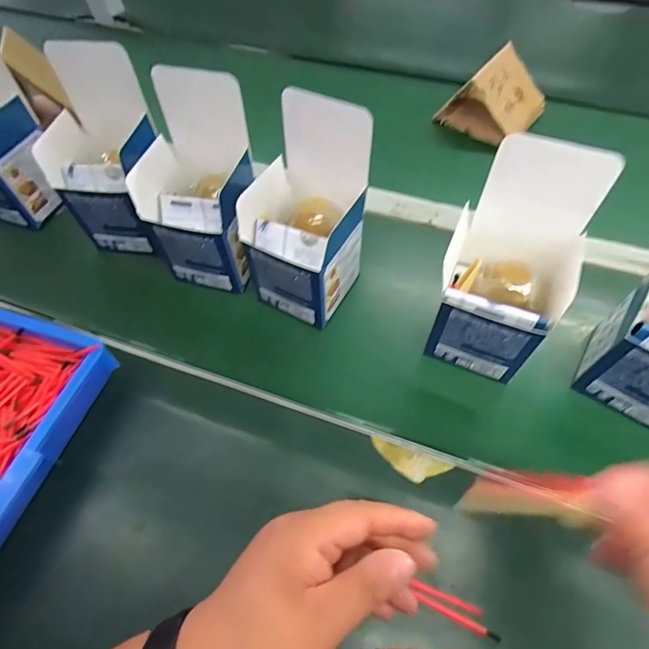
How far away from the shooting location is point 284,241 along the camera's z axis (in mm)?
381

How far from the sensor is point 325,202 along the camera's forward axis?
1.298ft

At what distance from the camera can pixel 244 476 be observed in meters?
0.48

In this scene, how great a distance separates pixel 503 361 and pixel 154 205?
35.0 centimetres

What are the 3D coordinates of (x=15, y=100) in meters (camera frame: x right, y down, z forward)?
(-0.330, -0.240, 0.456)

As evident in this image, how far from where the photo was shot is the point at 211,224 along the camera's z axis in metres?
0.42

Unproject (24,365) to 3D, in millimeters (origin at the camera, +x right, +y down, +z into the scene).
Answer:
(-265, 36, 377)

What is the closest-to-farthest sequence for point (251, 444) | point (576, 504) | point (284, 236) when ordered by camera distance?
point (576, 504) < point (284, 236) < point (251, 444)

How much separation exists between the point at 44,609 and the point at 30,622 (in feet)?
0.04

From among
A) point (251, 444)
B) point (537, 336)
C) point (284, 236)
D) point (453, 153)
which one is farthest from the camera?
point (453, 153)

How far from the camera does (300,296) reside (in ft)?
1.31

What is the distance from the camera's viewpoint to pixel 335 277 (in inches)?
15.46

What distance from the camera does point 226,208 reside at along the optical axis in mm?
373

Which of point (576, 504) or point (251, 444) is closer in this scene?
point (576, 504)

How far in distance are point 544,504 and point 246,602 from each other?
0.16 metres

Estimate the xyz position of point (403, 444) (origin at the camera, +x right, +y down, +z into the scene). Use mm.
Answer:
(68, 103, 366)

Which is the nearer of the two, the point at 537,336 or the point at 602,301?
the point at 537,336

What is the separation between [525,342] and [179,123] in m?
0.36

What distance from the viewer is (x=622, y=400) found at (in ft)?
1.18

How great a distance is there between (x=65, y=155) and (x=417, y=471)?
464 mm

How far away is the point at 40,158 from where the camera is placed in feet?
1.33

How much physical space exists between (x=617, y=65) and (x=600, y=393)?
0.74 m

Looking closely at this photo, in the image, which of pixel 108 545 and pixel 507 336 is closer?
pixel 507 336
